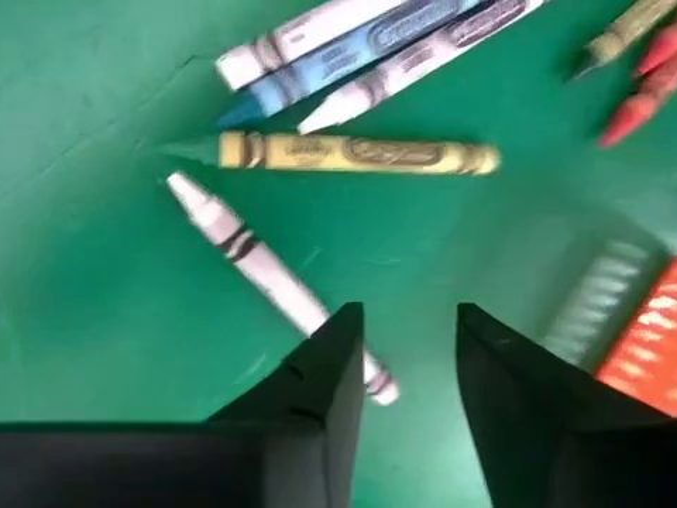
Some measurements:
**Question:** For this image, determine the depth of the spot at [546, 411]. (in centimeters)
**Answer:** 6.2

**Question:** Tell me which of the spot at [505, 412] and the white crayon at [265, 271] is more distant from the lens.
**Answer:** white crayon at [265, 271]

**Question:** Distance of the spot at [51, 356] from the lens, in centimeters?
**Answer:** 12.1

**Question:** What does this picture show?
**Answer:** Several crayons lie scattered on a flat surface, with the two jaws of a gripper reaching in from the bottom edge.

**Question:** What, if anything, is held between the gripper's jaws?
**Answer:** Nothing, the jaws are open

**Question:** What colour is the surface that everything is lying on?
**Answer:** The surface is green.

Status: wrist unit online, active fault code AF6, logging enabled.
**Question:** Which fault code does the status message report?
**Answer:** The reported fault code is AF6.

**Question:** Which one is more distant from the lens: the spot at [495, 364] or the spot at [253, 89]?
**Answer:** spot at [253, 89]

